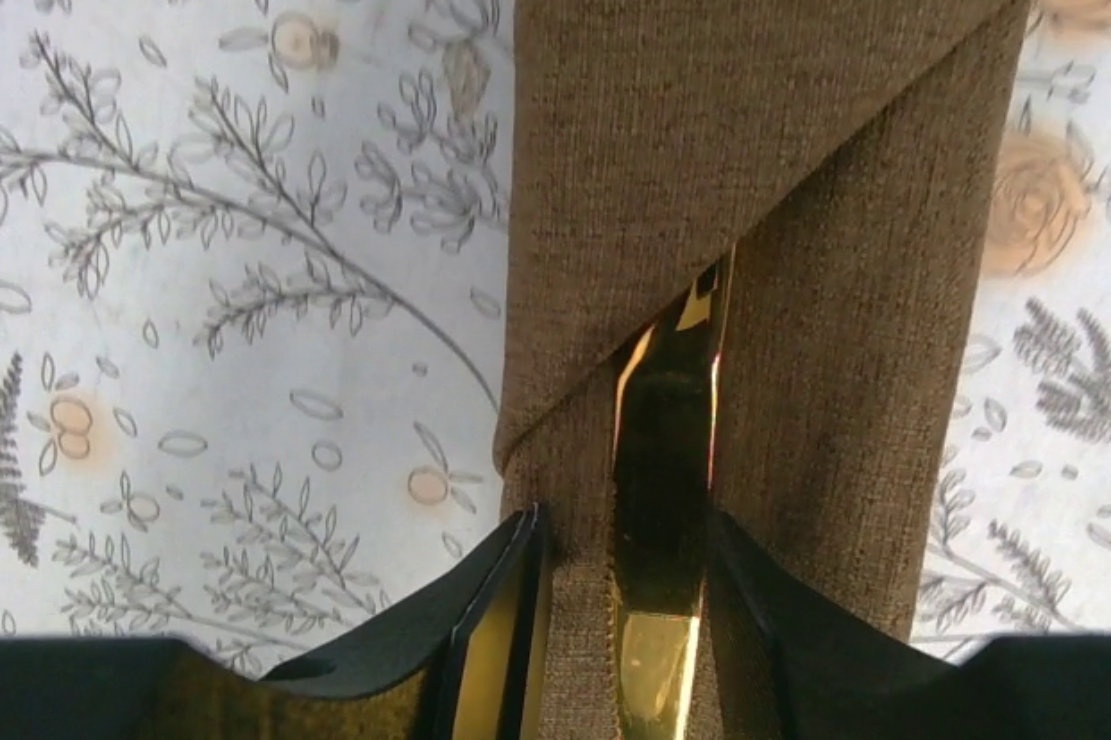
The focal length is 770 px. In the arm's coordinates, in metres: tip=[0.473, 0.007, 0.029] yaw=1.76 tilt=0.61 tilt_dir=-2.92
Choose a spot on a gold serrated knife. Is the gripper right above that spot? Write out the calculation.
Gold serrated knife: at (666, 388)
Going straight down, the gripper lands at: (624, 519)
Error right in the image ≈ 0.008 m
Error up in the image ≈ 0.026 m
Image right, in the arm's axes = (cos(yaw), sin(yaw)) = (cos(1.76), sin(1.76)) = (-0.188, 0.982)
Image up, in the arm's axes = (-sin(yaw), cos(yaw)) = (-0.982, -0.188)
Move = error right × image right + error up × image up = 0.008 × (-0.188, 0.982) + 0.026 × (-0.982, -0.188) = (-0.027, 0.003) m
Target = tip + move = (0.473, 0.007) + (-0.027, 0.003) = (0.446, 0.010) m
Distance to move = √((-0.027)² + 0.003²) = 0.027 m
Lined up (within 0.02 m)? 0.027 ≥ 0.02, so no
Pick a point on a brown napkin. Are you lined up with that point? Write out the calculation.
Brown napkin: at (766, 115)
Going straight down, the gripper lands at: (624, 519)
Error right in the image ≈ 0.024 m
Error up in the image ≈ 0.074 m
Image right, in the arm's axes = (cos(yaw), sin(yaw)) = (cos(1.76), sin(1.76)) = (-0.188, 0.982)
Image up, in the arm's axes = (-sin(yaw), cos(yaw)) = (-0.982, -0.188)
Move = error right × image right + error up × image up = 0.024 × (-0.188, 0.982) + 0.074 × (-0.982, -0.188) = (-0.077, 0.010) m
Target = tip + move = (0.473, 0.007) + (-0.077, 0.010) = (0.396, 0.017) m
Distance to move = √((-0.077)² + 0.010²) = 0.078 m
Lined up (within 0.02 m)? 0.078 ≥ 0.02, so no
